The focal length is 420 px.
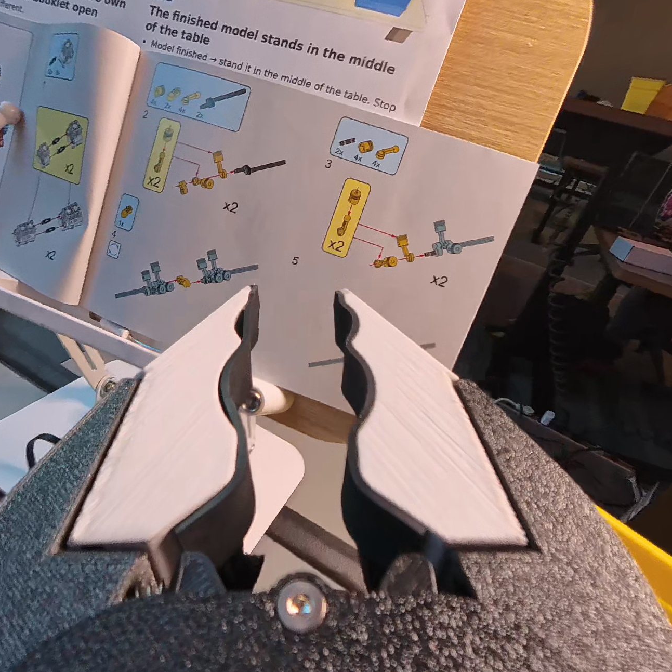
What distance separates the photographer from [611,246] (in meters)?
1.499

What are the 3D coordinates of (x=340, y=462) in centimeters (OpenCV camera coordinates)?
(0.2, 11.7, 38.5)

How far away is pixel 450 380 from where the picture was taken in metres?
0.098

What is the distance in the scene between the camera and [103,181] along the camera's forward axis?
0.193 m

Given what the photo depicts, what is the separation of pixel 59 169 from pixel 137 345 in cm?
9.7

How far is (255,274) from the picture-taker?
188 mm

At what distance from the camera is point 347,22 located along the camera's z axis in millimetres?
178

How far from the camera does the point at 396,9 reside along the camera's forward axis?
175 millimetres

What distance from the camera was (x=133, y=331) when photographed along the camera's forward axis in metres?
0.198

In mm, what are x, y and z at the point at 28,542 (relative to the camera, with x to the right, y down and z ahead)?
(-46, 31, 58)

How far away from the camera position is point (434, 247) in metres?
0.183

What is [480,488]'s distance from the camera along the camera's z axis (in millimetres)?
73

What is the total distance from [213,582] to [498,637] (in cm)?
3.6

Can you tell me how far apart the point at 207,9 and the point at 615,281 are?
1.759 meters

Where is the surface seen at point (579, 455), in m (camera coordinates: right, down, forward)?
(0.859, 0.429, 1.580)
